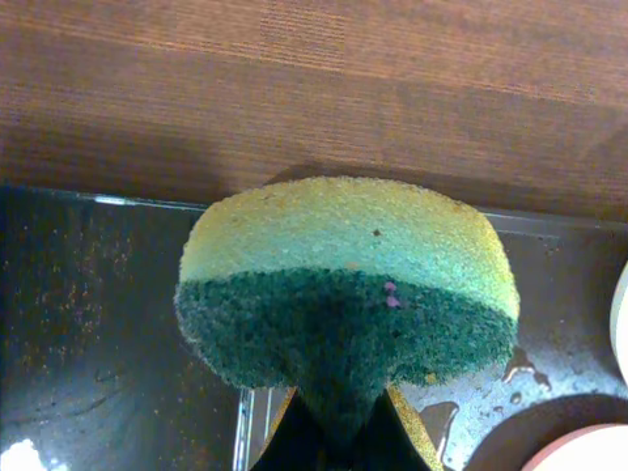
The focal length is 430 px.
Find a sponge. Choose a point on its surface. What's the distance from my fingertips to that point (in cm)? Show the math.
Where the fingertips would meet: at (341, 386), depth ~ 9.5 cm
Sponge: at (348, 295), depth ~ 6.6 cm
Forward = object depth - fingertip depth = 6.6 - 9.5 = -2.9 cm
Right of the fingertips ~ 0.1 cm
Down from the fingertips ~ -2.5 cm
Straight-line distance = sqrt(forward**2 + right**2 + down**2) = sqrt((-2.9)**2 + 0.1**2 + (-2.5)**2) = 3.8 cm
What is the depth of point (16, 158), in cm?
25.8
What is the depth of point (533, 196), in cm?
28.8
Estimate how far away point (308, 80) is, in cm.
26.6
